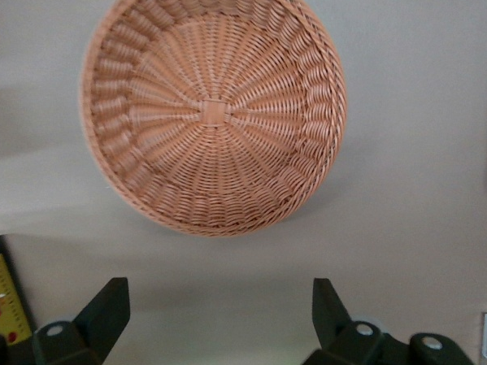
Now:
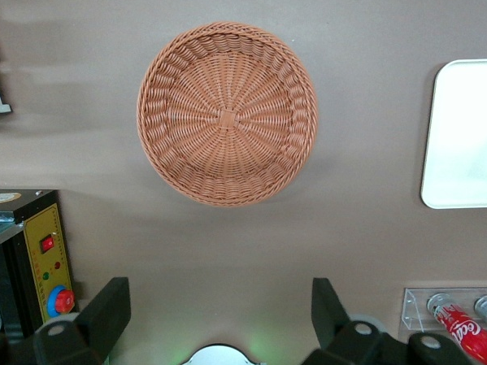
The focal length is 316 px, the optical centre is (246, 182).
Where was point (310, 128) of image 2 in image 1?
[337, 109]
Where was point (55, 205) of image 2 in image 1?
[0, 257]
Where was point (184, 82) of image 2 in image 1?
[147, 68]
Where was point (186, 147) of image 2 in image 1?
[162, 159]
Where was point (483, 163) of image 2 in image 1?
out of view
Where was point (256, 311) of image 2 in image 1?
[285, 361]
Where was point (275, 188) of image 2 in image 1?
[293, 202]
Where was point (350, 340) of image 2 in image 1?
on the gripper
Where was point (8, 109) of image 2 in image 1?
out of view
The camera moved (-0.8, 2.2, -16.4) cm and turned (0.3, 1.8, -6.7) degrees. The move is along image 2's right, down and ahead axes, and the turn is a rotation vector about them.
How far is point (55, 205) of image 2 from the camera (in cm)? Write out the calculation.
In image 1: (0, 257)
Lens distortion: small
Without the rotation = (0, 257) rotated by (-0.3, -1.8, 6.7) degrees = (-24, 230)
Parallax in x = -24 - 55 = -79 px
Pixels from centre = -24 - 246 = -270 px
Depth = (focal length * move right - pixels from centre * move ahead) / parallax = (316 * (-0.8) - (-270) * (-16.4)) / (-79) = (-252.8 - 4428) / (-79) = -4680.8 / (-79) = 59.3 cm
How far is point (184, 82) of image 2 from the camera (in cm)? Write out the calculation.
In image 1: (147, 68)
Lens distortion: small
Without the rotation = (147, 68) rotated by (-0.3, -1.8, 6.7) degrees = (150, 57)
Parallax in x = 150 - 184 = -34 px
Pixels from centre = 150 - 246 = -96 px
Depth = (focal length * move right - pixels from centre * move ahead) / parallax = (316 * (-0.8) - (-96) * (-16.4)) / (-34) = (-252.8 - 1574.4) / (-34) = -1827.2 / (-34) = 53.7 cm
